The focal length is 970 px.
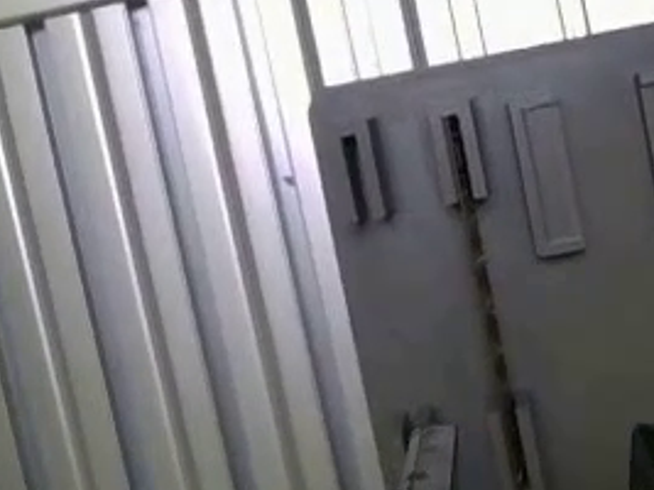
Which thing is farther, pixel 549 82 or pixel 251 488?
pixel 251 488

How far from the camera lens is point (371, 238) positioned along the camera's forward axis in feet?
1.175

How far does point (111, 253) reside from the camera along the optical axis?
38.4cm

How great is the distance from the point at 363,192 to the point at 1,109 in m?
0.146

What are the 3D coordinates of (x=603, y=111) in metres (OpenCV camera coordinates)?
(0.100, -0.048, 0.337)

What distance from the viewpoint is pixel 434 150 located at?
347 mm

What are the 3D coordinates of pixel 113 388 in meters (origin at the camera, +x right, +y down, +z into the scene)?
(-0.080, 0.054, 0.390)

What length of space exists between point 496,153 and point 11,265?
0.622 ft

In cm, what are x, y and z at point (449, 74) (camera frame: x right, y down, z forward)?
(4.5, -6.2, 34.6)

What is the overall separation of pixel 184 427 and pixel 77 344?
0.052 meters

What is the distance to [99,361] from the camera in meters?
0.387

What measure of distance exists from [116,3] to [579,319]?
20.9 centimetres

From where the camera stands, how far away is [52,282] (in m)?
0.387

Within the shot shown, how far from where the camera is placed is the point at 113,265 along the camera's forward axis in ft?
1.261

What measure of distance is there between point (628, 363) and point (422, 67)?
0.133 m

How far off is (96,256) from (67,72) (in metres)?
0.070

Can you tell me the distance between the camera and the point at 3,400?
395 millimetres

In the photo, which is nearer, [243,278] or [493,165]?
[493,165]

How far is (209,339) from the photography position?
0.382 m

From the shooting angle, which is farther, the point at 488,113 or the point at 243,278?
the point at 243,278

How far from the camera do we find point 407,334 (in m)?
0.360
